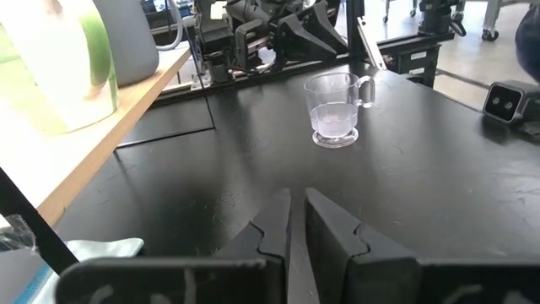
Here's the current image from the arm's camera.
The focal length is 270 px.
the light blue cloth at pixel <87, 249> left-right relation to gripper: left
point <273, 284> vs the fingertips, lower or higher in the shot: lower
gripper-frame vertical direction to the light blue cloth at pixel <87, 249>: down
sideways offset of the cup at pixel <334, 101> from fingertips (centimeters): right: 7
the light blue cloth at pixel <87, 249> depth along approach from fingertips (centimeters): 12
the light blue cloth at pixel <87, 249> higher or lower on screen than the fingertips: lower
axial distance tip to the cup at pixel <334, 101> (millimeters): 259
